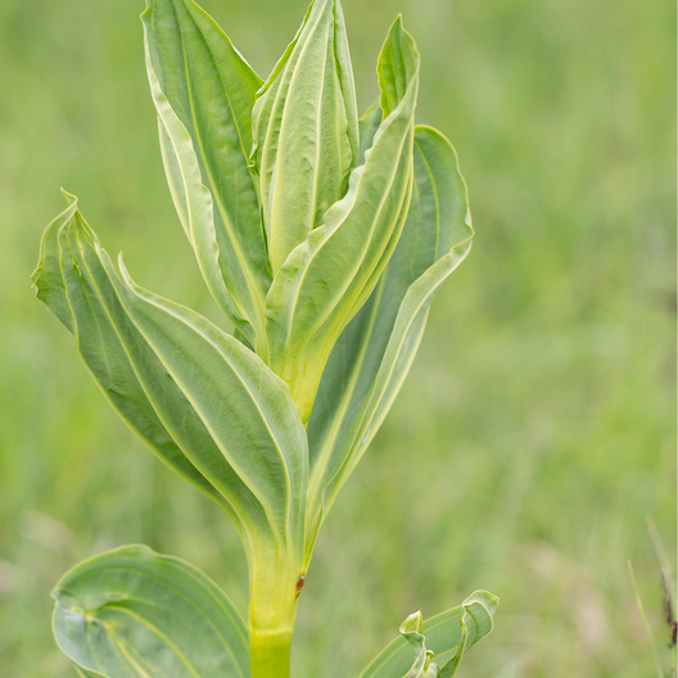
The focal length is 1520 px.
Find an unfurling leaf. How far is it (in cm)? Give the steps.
Position in the image: (387, 326)
Edges: (308, 542), (453, 152)
Size in the image = sqrt((453 - 308)^2 + (542 - 152)^2) = 416 px
True size ≈ 15.0 cm
Depth = focal length * true size / size in the image = 1520 * 15.0 / 416 = 54.8 cm
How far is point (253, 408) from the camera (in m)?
0.50
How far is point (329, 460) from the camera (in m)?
0.55
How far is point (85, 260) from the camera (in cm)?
49.7
